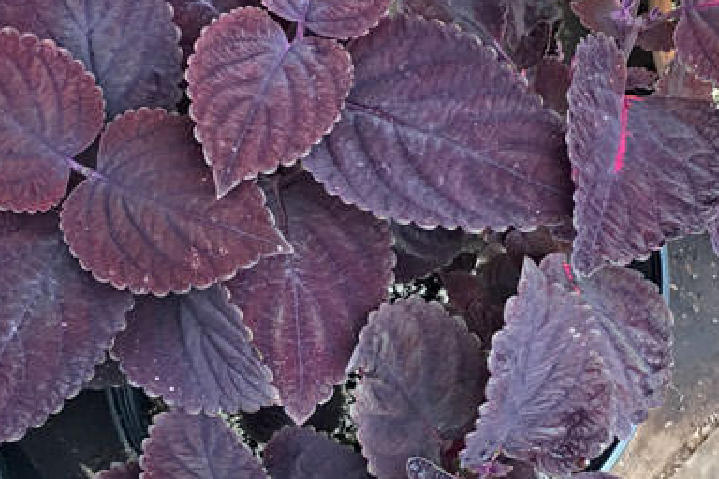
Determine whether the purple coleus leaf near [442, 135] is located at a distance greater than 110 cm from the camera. no
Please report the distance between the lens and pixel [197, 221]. 78.3 cm
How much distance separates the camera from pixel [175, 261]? 78.1 cm
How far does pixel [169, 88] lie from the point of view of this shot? 80.8 cm
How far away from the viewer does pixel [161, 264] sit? 78.1 cm
